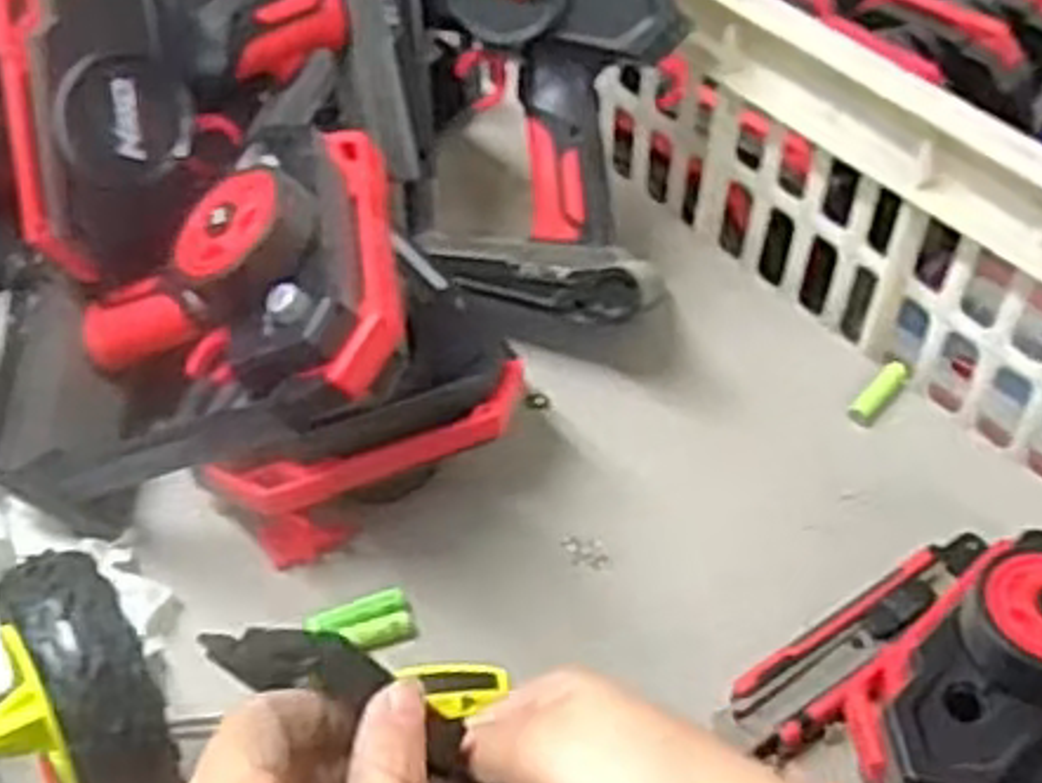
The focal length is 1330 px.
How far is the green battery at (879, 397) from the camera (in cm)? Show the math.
Endpoints: (905, 363), (854, 421)
Physical span ~ 3.8 cm
Apparent span = sqrt((905 - 854)**2 + (421 - 363)**2) = 77 px
Distance = focal length * physical span / apparent span = 1330 * 3.8 / 77 = 65.6 cm
